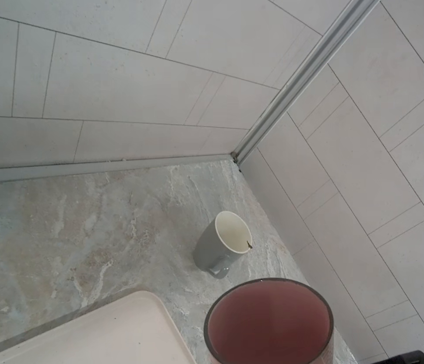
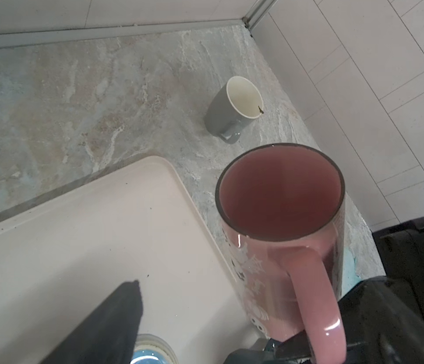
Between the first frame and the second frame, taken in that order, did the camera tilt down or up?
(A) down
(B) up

(A) down

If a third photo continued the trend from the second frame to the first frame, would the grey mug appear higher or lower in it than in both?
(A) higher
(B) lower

(B) lower

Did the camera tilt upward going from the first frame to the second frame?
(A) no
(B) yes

(A) no

